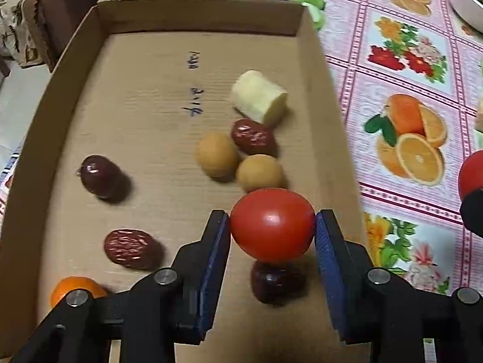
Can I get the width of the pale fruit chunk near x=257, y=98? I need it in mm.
Side to side, the width of the pale fruit chunk near x=257, y=98 is about 41 millimeters.
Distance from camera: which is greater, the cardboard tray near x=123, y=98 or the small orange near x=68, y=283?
Out of the cardboard tray near x=123, y=98 and the small orange near x=68, y=283, the one further from the camera is the cardboard tray.
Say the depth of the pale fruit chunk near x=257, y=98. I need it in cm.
The distance between the lens and the pale fruit chunk near x=257, y=98 is 20.6 centimeters.
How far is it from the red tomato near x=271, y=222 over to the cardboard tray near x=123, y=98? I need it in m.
The 3D distance between the red tomato near x=271, y=222 and the cardboard tray near x=123, y=98 comes to 0.176 meters.
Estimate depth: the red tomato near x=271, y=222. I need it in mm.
The distance from the camera to the red tomato near x=271, y=222 is 110 millimeters.
